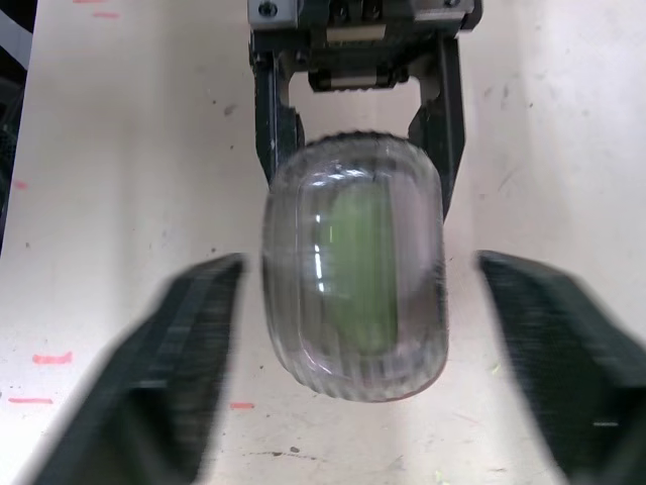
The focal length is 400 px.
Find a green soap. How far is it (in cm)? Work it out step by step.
Pixel: (357, 237)
Opposite edges: (354, 185), (365, 354)
Span in the image = sqrt((365 - 354)^2 + (354 - 185)^2) = 169 px
Real span ≈ 3.9 cm
Depth = focal length * real span / span in the image = 400 * 3.9 / 169 = 9.2 cm
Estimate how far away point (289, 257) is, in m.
0.095
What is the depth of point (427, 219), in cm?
9.4
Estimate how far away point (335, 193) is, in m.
0.094
